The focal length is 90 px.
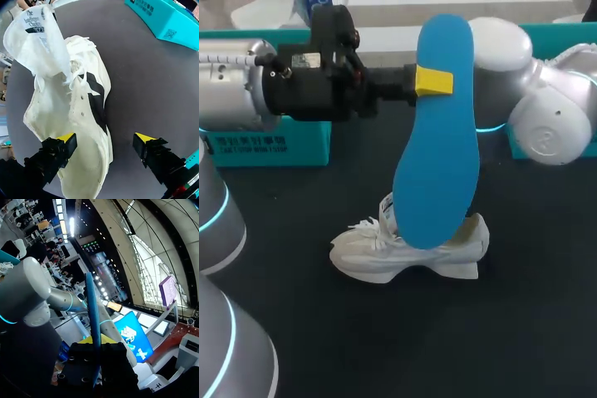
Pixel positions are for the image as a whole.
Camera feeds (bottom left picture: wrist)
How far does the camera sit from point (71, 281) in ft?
16.632

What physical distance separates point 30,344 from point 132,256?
6.361 m

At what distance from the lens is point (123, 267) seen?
5578 millimetres

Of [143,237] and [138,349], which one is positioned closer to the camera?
[138,349]

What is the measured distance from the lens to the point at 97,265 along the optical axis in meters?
6.028

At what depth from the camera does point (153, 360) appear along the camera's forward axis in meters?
1.438

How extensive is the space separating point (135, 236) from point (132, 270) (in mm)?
2467

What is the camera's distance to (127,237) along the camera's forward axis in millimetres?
4788

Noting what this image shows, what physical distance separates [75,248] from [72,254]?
55.9 cm

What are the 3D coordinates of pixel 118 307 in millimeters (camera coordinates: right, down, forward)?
(1216, 534, 5428)

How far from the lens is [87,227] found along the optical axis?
5.009 metres

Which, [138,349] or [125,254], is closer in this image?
[138,349]

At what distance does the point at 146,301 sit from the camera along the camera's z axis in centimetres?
555.3

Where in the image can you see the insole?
(93, 311)

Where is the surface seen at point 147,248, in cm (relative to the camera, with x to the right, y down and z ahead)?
(291.0, -306.0, 412.5)

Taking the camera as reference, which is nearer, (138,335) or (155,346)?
(138,335)

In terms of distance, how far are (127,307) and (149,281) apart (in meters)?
2.305

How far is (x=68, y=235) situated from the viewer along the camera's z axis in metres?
5.064
